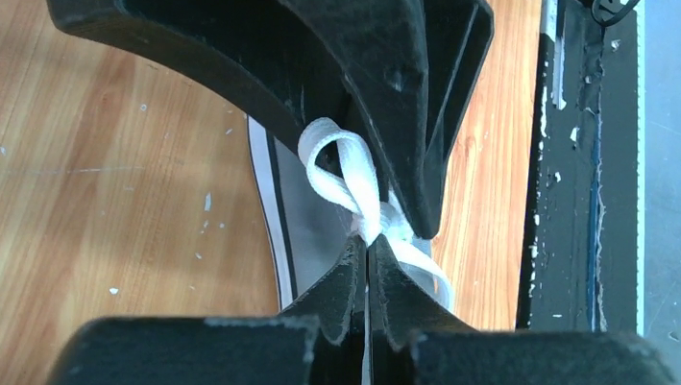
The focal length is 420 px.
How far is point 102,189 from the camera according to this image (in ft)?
0.639

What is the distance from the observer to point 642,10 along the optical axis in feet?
1.264

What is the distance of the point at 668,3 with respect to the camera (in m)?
0.408

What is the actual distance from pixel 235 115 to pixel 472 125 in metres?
0.159

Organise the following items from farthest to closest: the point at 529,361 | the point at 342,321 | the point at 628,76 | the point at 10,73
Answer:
the point at 628,76
the point at 10,73
the point at 342,321
the point at 529,361

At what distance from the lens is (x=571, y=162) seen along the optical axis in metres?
0.319

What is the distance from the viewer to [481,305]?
26.7 cm

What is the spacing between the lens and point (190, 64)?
98 mm

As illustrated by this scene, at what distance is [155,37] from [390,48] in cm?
4.7

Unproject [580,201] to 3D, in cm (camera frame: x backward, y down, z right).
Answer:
(-31.6, 0.7, 19.2)

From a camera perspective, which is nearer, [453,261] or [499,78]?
[453,261]

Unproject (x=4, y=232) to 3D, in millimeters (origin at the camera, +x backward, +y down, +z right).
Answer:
(-180, 17, -137)

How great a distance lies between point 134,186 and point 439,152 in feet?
0.473

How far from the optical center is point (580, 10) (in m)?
0.351

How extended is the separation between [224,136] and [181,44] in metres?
0.133

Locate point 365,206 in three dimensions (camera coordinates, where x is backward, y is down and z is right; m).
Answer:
(-0.129, 0.005, 0.008)

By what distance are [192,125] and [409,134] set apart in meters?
0.141

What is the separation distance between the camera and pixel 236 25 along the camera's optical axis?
9.6cm

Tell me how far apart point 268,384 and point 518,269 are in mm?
286

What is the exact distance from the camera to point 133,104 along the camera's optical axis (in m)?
0.205

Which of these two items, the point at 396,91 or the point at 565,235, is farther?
the point at 565,235

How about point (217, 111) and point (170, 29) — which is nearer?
point (170, 29)

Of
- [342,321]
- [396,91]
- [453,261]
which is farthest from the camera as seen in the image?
[453,261]
